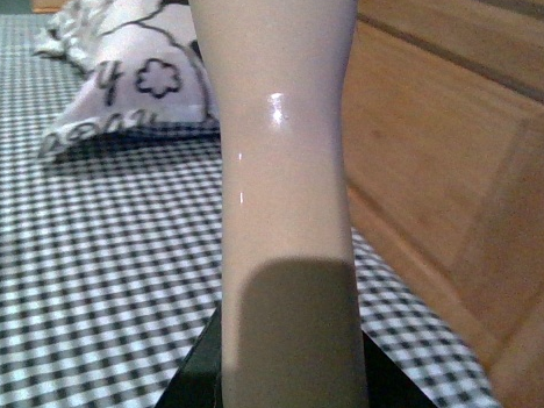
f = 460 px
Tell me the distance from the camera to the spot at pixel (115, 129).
roughly 649 mm
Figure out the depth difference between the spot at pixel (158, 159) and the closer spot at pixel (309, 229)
roughly 643 mm
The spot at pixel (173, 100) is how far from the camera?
roughly 692 mm
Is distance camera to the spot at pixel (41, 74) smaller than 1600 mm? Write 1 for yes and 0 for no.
1
